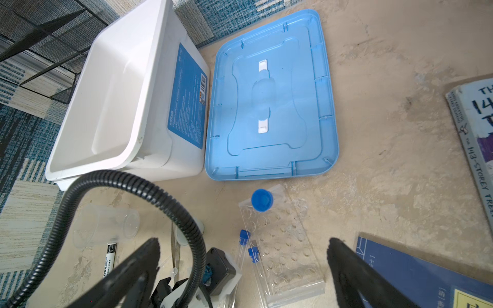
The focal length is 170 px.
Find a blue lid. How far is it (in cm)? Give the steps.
Position in the image: (273, 132)
Edge pixels: (210, 103), (331, 89)
Span in pixels = √((331 − 210)² + (103 − 89)²) = 122 px
Actual span ≈ 25.3 cm
Depth = focal length × actual span ÷ span in pixels = 170 × 25.3 ÷ 122 = 35.3 cm
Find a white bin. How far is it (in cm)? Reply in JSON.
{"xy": [115, 133], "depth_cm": 40.0}
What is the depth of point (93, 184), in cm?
9.7
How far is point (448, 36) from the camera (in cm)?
25.8
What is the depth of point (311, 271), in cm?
24.1
